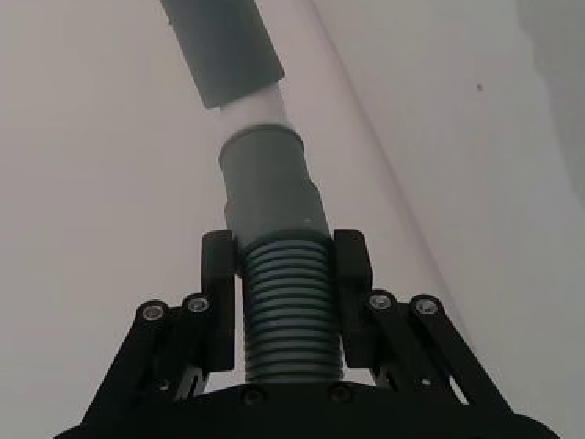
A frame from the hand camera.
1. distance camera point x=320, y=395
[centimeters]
9.8
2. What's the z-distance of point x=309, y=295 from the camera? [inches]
5.4
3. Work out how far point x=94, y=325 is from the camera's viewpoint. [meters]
0.434
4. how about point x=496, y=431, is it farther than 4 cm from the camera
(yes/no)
Yes
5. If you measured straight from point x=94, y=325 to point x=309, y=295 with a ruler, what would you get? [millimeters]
335
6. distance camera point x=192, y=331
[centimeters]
12.5
